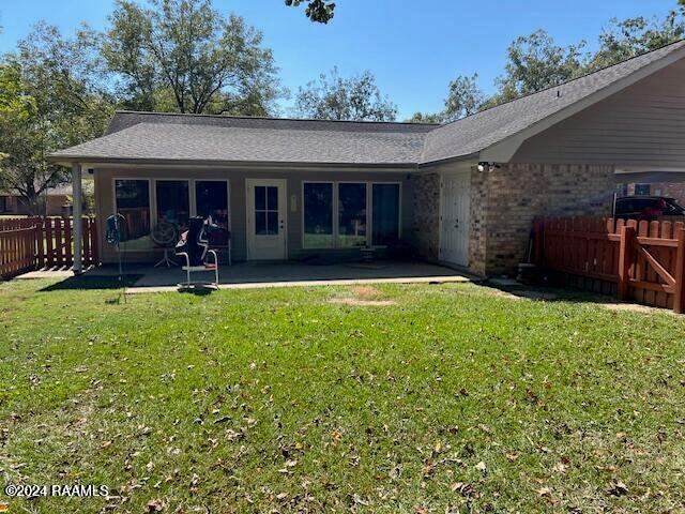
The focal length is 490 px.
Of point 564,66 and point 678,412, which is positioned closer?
point 678,412

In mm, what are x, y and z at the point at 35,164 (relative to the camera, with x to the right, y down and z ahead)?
(-17403, -5254, 28047)

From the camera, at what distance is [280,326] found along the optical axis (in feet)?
20.0

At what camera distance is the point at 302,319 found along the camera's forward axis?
6.42 meters

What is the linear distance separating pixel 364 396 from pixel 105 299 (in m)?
5.55

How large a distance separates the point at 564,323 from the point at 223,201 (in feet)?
29.9

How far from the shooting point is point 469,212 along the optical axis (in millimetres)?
10680

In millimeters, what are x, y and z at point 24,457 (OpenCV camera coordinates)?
(-2026, 1277, 3145)

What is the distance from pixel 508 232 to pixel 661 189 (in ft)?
67.9

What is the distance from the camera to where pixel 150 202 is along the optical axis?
12.4 m

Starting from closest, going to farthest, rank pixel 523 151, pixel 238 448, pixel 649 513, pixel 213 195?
pixel 649 513
pixel 238 448
pixel 523 151
pixel 213 195

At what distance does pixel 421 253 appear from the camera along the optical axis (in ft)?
44.4

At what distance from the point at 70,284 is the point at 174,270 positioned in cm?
244

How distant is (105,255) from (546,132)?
10.6 metres

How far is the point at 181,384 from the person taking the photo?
4254mm

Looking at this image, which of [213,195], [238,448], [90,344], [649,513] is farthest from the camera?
[213,195]

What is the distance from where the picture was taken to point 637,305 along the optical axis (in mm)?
7453

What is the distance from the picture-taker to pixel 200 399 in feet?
13.0

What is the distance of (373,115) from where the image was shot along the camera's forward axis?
42.6 meters

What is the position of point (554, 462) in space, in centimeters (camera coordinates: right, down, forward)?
(134, 129, 312)

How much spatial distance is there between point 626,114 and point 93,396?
10.7 m

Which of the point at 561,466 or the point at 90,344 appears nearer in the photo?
the point at 561,466

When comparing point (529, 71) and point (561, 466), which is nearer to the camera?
point (561, 466)
